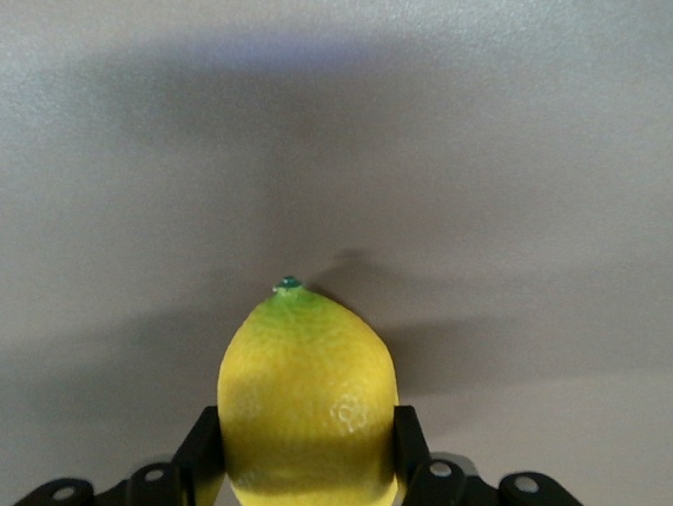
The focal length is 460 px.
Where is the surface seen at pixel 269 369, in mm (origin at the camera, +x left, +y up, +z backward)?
(20, -35, -135)

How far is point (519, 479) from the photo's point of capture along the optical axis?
106 mm

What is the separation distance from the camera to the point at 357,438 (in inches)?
5.16

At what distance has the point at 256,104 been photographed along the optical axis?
0.474 ft

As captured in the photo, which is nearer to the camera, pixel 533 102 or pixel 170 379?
pixel 533 102

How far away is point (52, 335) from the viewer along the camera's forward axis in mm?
188

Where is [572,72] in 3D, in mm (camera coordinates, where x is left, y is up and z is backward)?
(-70, 53, -134)

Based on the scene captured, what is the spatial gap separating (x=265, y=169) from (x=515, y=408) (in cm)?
13.8

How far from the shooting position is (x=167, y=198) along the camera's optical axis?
0.523ft

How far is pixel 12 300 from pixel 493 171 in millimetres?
189

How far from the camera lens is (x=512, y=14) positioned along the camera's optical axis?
129mm

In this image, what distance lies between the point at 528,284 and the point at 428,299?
3.6 cm

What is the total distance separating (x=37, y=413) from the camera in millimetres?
206

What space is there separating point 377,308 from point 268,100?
0.271ft

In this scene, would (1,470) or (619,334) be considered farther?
(1,470)

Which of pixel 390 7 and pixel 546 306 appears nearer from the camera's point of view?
pixel 390 7

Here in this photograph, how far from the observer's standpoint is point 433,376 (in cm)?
18.2

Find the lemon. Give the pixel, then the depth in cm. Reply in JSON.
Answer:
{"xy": [308, 398], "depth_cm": 13.0}
